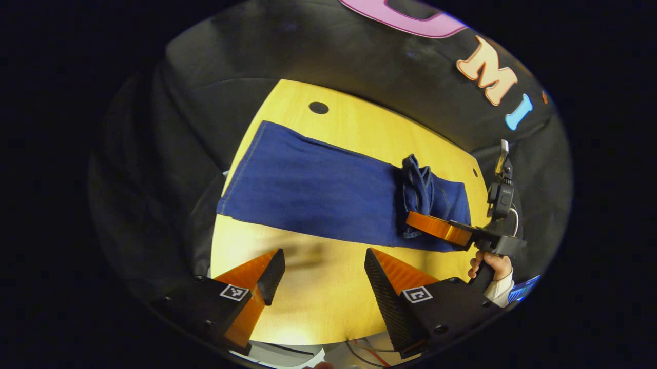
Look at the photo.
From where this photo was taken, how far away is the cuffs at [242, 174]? roughly 25.6 cm
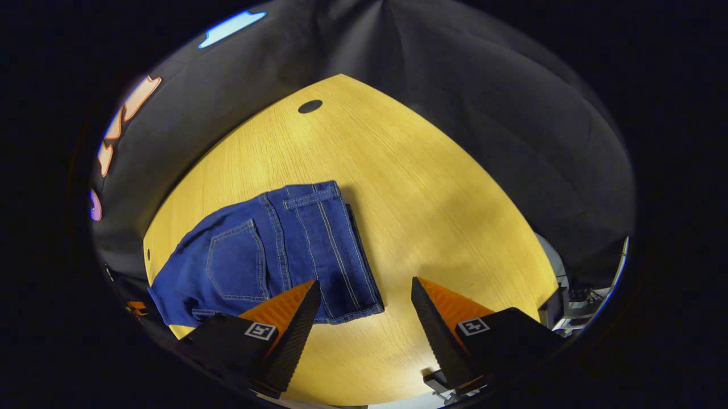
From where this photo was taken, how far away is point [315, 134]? roughly 26.5 cm
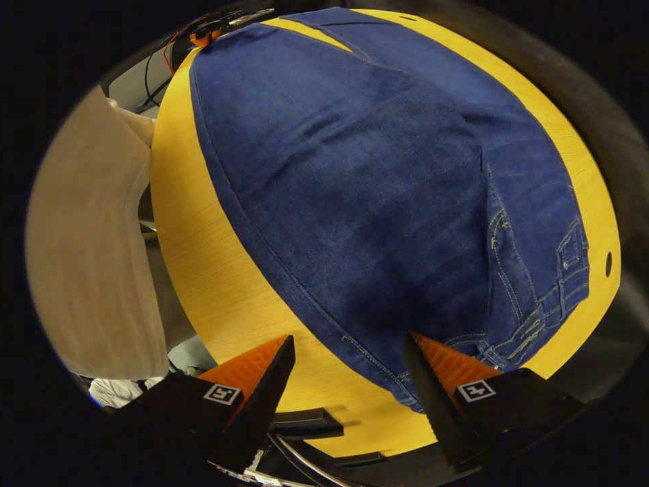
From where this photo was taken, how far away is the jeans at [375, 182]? roughly 13.6 cm
